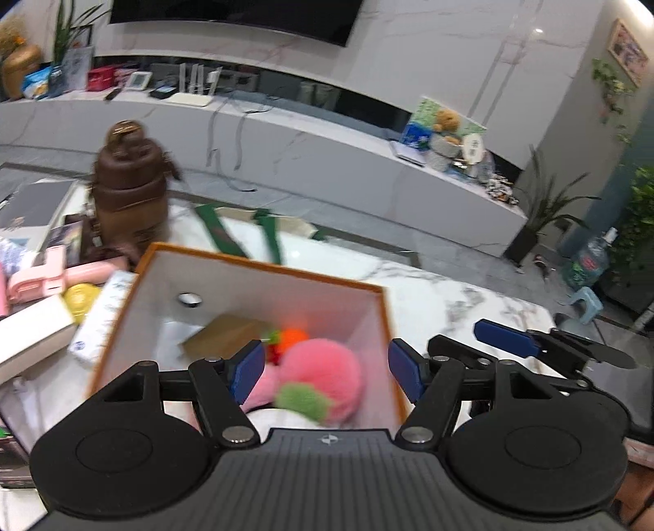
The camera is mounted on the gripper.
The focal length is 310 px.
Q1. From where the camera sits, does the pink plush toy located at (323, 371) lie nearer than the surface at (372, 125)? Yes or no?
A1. Yes

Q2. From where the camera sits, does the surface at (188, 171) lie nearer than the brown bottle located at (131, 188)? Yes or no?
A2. No

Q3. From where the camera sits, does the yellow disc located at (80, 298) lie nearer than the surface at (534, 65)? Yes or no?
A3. Yes

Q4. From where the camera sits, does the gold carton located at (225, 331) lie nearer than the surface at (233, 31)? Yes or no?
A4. Yes

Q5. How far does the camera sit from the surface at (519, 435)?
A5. 50mm

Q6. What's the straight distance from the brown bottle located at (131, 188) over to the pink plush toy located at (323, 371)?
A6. 280mm

